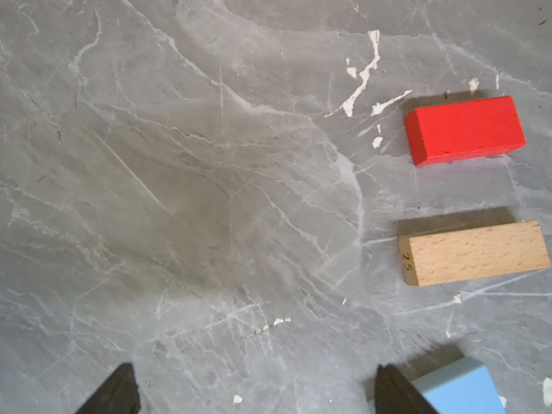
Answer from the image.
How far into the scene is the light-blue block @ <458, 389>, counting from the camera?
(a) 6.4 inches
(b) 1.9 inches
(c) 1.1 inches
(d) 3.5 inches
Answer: (a)
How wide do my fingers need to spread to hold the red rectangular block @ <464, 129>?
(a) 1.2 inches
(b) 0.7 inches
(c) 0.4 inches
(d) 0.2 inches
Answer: (a)
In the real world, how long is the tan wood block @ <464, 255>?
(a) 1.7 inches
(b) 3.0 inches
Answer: (b)
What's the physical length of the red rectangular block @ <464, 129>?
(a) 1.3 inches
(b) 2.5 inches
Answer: (b)
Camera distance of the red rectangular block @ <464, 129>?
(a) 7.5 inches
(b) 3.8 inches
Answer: (a)
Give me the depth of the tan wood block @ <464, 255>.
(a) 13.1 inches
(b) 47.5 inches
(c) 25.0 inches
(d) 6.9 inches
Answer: (d)
